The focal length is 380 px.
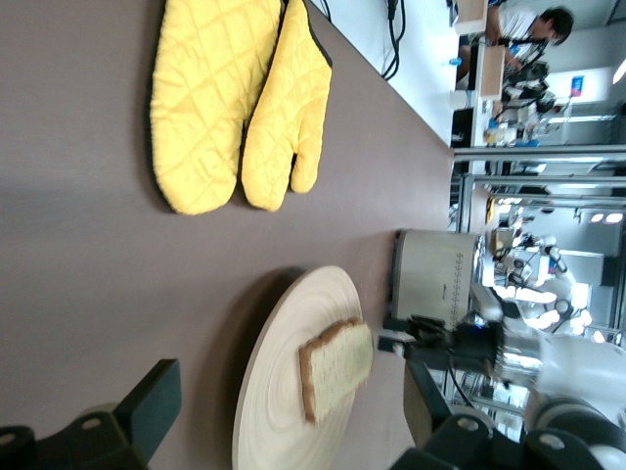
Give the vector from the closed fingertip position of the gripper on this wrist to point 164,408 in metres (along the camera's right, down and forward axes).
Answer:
(-0.044, -0.002, -0.030)

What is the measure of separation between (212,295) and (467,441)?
298mm

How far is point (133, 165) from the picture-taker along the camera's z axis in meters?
0.276

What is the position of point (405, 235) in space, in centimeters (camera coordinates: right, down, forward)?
(20.2, -0.8, 85.8)

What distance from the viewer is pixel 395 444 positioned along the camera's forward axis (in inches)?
41.12

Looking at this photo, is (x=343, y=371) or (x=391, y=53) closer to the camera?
(x=343, y=371)

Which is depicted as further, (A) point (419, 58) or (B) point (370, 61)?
(A) point (419, 58)

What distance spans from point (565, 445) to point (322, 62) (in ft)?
1.459

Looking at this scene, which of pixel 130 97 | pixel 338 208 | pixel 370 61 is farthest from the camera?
pixel 370 61

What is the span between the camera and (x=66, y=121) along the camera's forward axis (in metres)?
0.233

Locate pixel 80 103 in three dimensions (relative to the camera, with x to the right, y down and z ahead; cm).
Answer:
(-15.0, -8.6, 23.9)

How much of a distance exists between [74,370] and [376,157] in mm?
592

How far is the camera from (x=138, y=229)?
28.5 centimetres

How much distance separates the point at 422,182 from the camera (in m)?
1.054

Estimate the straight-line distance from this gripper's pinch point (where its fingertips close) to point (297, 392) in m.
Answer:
0.337

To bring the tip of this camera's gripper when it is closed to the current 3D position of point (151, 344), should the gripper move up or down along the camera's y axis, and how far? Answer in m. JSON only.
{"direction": "down", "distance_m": 0.022}

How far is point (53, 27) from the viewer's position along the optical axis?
22.3 centimetres

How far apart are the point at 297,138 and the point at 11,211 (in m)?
0.286

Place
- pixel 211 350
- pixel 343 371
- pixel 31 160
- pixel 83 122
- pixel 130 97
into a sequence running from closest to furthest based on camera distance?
1. pixel 31 160
2. pixel 83 122
3. pixel 130 97
4. pixel 211 350
5. pixel 343 371

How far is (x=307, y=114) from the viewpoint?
1.455 feet

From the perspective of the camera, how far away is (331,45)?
524 millimetres

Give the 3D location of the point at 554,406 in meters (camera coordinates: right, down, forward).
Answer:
(0.318, 0.224, 0.502)

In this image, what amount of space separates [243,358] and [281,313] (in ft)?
0.223

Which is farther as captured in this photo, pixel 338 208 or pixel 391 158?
pixel 391 158

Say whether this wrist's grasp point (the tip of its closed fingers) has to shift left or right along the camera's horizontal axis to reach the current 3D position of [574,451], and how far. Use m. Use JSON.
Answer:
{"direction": "right", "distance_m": 0.074}

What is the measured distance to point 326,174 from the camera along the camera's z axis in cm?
54.4

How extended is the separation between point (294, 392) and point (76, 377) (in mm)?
275
